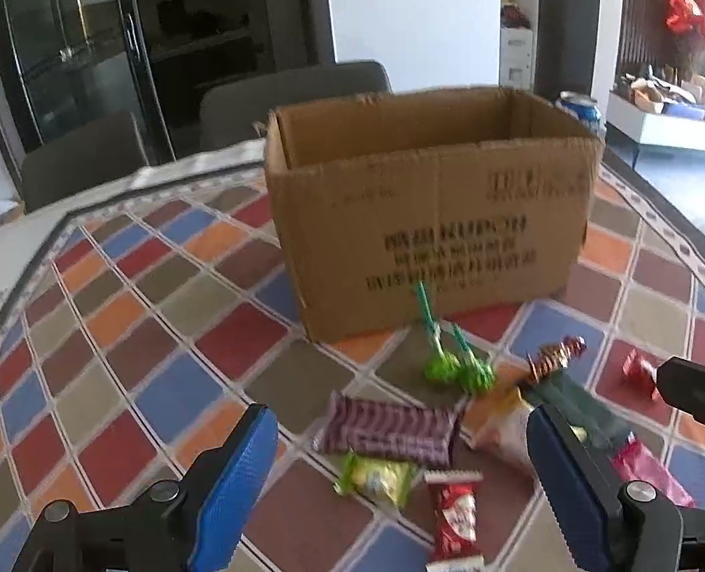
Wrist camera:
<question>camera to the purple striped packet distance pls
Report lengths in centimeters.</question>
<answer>25.6</answer>
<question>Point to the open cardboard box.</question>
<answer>(434, 223)</answer>
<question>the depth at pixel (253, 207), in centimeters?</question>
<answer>51.9</answer>
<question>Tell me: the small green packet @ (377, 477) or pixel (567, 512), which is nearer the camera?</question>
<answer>pixel (567, 512)</answer>
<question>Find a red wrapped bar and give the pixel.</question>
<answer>(455, 520)</answer>
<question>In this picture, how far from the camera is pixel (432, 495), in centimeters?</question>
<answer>21.6</answer>
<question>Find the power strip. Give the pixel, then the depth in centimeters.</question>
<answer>Not in frame</answer>
